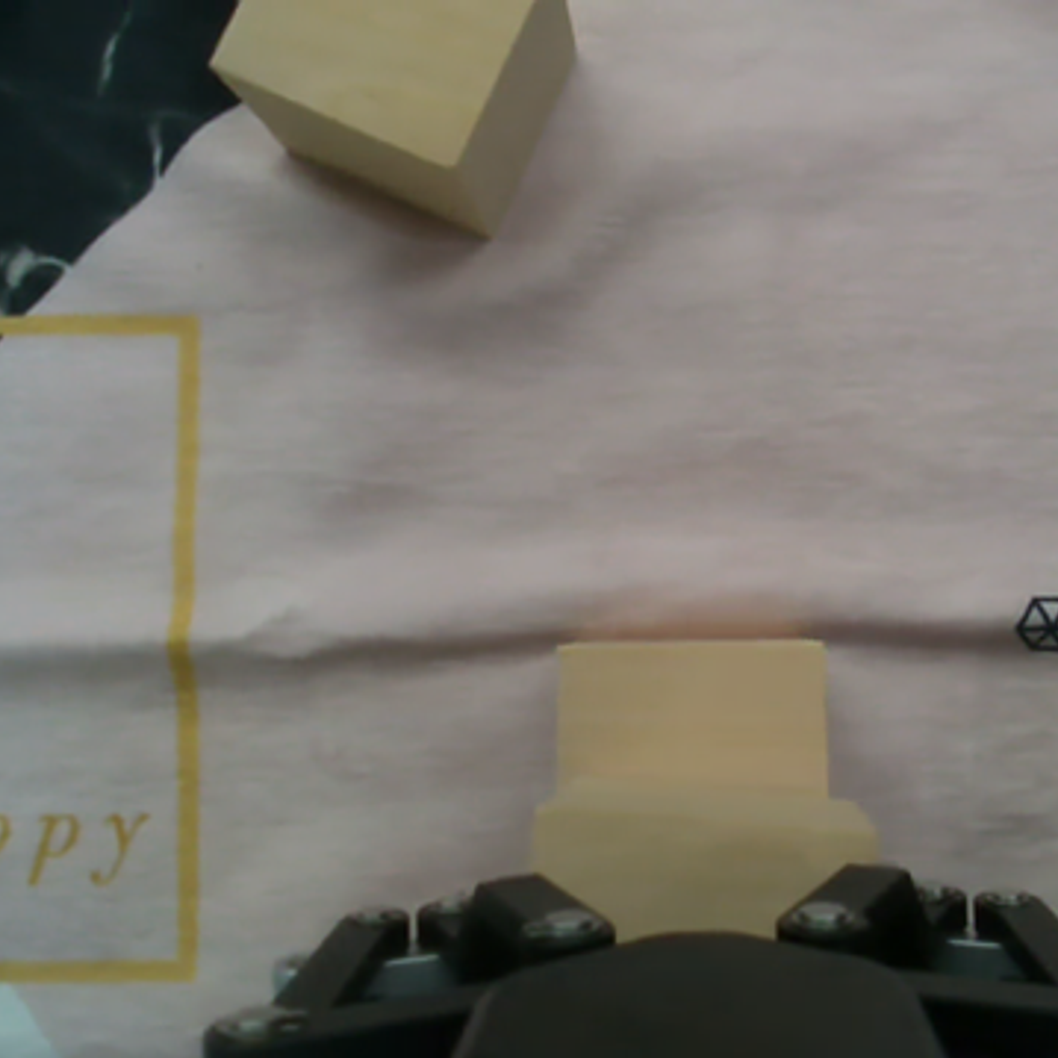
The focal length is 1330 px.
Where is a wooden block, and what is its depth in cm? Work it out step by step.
Pixel: (688, 711)
Edge pixels: (558, 717), (823, 717)
Span in the image = 823 − 558 = 265 px
True span ≈ 5.9 cm
Distance from the camera = focal length × true span / span in the image = 1330 × 5.9 / 265 = 29.6 cm
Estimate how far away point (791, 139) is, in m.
0.365
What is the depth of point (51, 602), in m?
0.348
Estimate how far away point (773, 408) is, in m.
0.359
